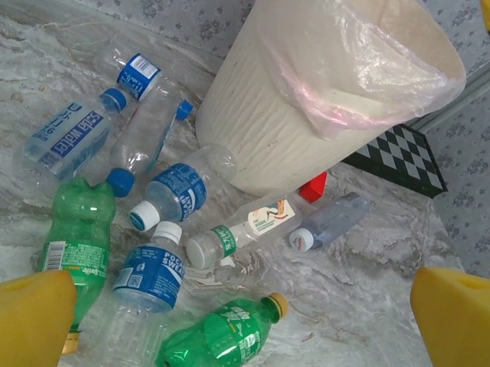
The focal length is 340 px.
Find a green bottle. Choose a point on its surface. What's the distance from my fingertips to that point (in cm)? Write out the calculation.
Where the fingertips would meet: pixel (241, 288), depth: about 9.3 cm
Green bottle: pixel (78, 230), depth: about 31.8 cm
Forward = object depth - fingertip depth = 31.8 - 9.3 = 22.5 cm
Right of the fingertips: about -15.1 cm
Down from the fingertips: about 3.0 cm
Total distance = sqrt(forward^2 + right^2 + down^2) = sqrt(22.5^2 + (-15.1)^2 + 3.0^2) = 27.3 cm
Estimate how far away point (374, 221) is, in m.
0.651
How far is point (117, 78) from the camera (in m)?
0.484
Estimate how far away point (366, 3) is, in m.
0.505
